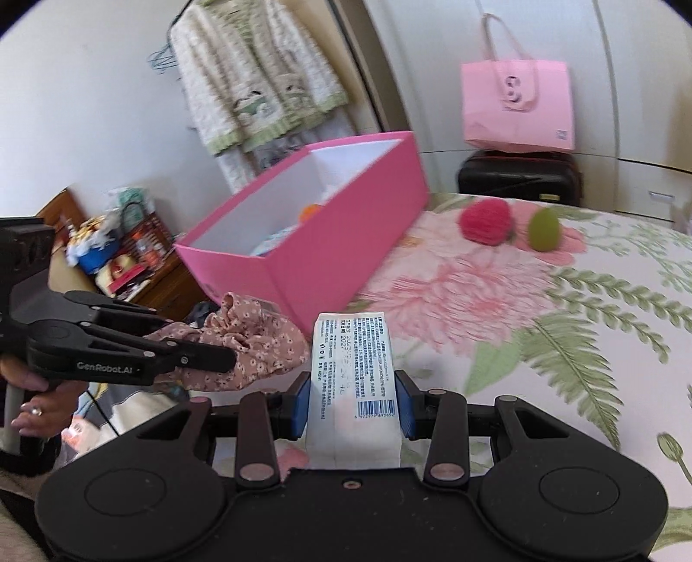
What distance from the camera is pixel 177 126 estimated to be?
1231 millimetres

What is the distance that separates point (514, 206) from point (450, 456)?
1.285 ft

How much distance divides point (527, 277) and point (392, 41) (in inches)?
37.42

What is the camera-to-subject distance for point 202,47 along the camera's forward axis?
696 millimetres

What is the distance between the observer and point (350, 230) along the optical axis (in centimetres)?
31.6

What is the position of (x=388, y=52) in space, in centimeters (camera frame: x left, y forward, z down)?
(-12.1, 80.0, -82.1)

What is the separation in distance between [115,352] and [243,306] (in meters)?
0.109

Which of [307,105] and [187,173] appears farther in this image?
[187,173]

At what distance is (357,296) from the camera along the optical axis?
337 millimetres

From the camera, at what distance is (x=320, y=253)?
290mm

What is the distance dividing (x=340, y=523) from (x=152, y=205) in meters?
1.565

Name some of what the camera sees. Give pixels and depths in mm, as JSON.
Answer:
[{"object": "white tissue pack", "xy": [353, 381], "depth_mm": 133}, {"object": "floral table", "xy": [562, 311], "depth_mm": 232}, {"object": "cardigan", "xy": [255, 87], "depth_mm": 853}]

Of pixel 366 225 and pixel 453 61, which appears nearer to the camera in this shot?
pixel 366 225

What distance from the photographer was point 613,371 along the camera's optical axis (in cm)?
17.7

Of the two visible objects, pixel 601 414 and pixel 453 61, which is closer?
pixel 601 414

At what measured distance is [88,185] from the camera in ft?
3.312

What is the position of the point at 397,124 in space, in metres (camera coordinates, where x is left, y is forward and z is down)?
(-0.194, 1.173, -0.752)

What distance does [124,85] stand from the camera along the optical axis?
0.938m
